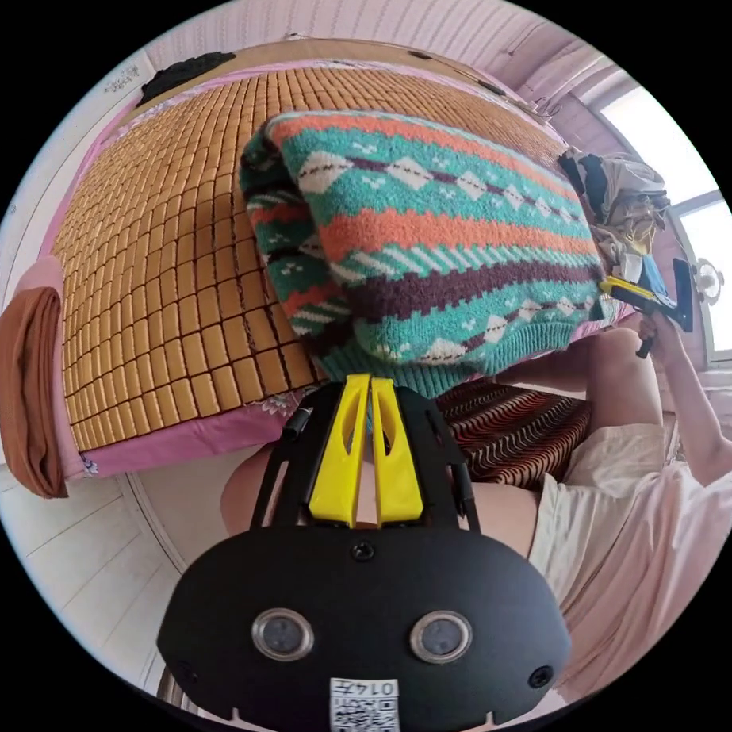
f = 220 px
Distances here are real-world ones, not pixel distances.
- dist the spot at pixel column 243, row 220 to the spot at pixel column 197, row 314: 4.6 inches
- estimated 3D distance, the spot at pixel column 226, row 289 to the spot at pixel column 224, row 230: 3.1 inches
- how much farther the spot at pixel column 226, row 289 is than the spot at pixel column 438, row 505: 5.4 inches
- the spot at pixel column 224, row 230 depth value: 7.8 inches
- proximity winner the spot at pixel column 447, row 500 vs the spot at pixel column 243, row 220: The spot at pixel column 447, row 500
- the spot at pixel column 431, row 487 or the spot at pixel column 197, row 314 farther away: The spot at pixel column 197, row 314
